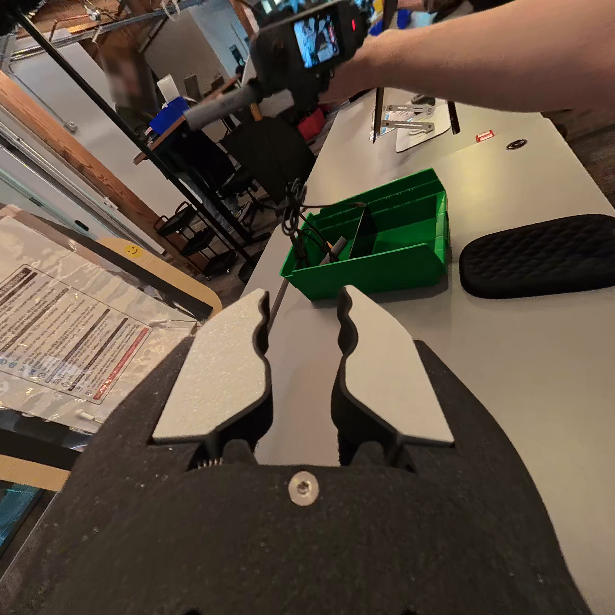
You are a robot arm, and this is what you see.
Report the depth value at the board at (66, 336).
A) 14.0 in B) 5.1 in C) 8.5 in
A) 14.0 in
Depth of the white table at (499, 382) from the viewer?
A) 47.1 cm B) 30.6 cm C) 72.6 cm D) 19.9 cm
B) 30.6 cm
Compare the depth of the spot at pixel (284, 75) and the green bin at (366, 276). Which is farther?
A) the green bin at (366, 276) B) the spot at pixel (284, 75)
A) the green bin at (366, 276)
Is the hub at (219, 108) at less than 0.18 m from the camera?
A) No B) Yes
A) No
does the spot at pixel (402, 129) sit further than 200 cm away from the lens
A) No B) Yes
A) No
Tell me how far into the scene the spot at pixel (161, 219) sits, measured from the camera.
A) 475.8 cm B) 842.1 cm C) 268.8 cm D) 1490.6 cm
C) 268.8 cm
